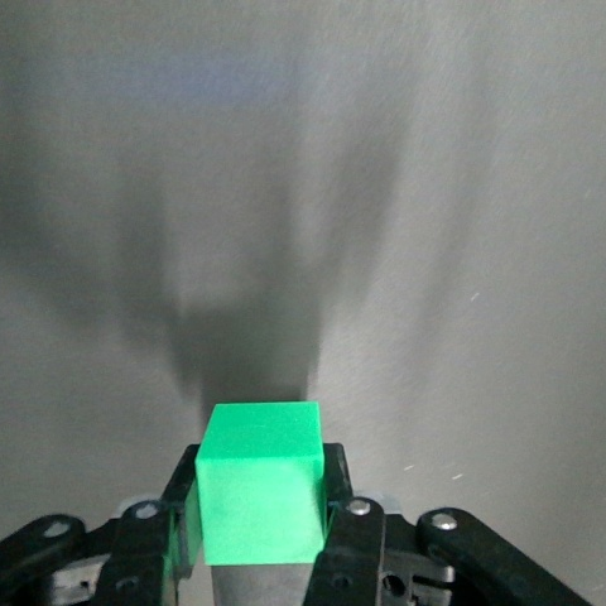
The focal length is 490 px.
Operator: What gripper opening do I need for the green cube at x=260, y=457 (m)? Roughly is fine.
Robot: 0.03m
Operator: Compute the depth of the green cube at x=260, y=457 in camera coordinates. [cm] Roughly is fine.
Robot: 14cm
